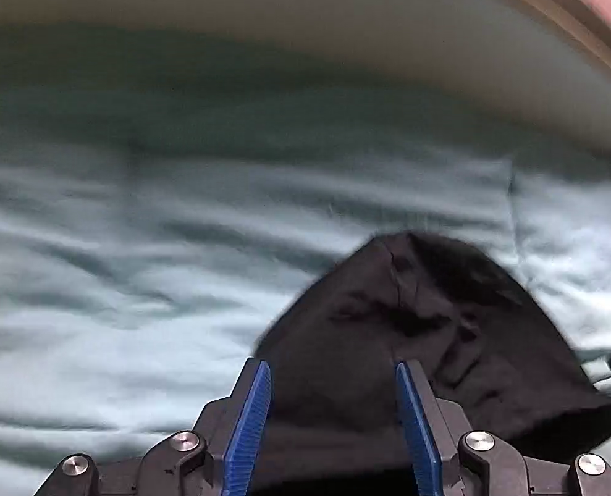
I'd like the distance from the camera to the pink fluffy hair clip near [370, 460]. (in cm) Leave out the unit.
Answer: Not found
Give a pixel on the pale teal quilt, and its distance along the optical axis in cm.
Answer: [54, 267], 19.3 centimeters
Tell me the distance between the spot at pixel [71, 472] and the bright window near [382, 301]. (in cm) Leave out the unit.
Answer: No bright window in view
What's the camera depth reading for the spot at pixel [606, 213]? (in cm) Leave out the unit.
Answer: 39.7
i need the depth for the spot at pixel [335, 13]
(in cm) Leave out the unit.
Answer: 29.5
